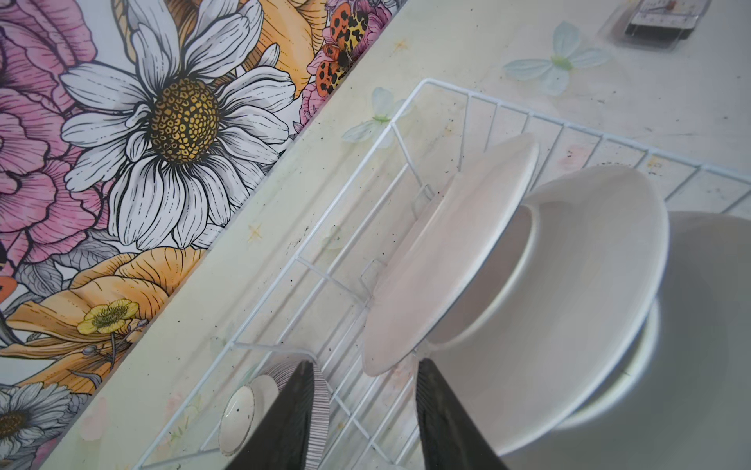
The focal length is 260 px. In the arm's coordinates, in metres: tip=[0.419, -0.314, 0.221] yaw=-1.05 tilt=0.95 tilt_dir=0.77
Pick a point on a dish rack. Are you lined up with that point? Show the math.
Dish rack: at (306, 317)
Going straight down, the gripper lands at: (394, 373)
Offset right in the image ≈ -0.146 m
Offset up in the image ≈ 0.051 m
Image right, in the arm's axes = (cos(yaw), sin(yaw)) = (cos(-1.05), sin(-1.05)) = (0.498, -0.867)
Image up, in the arm's axes = (-sin(yaw), cos(yaw)) = (0.867, 0.498)
Move = offset right × image right + offset up × image up = -0.146 × (0.498, -0.867) + 0.051 × (0.867, 0.498) = (-0.028, 0.152) m
New position = tip + move = (0.419, -0.314) + (-0.028, 0.152) = (0.391, -0.162) m
Length of the move = √((-0.028)² + 0.152²) = 0.155 m
Lined up (within 0.02 m)? 0.155 ≥ 0.02, so no
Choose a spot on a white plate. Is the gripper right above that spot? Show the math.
White plate: at (394, 317)
Going straight down, the gripper lands at: (394, 373)
Offset right in the image ≈ 0.000 m
Offset up in the image ≈ 0.026 m
Image right, in the arm's axes = (cos(yaw), sin(yaw)) = (cos(-1.05), sin(-1.05)) = (0.498, -0.867)
Image up, in the arm's axes = (-sin(yaw), cos(yaw)) = (0.867, 0.498)
Move = offset right × image right + offset up × image up = 0.000 × (0.498, -0.867) + 0.026 × (0.867, 0.498) = (0.023, 0.013) m
New position = tip + move = (0.419, -0.314) + (0.023, 0.013) = (0.442, -0.301) m
Length of the move = √(0.023² + 0.013²) = 0.026 m
Lined up (within 0.02 m)? 0.026 ≥ 0.02, so no
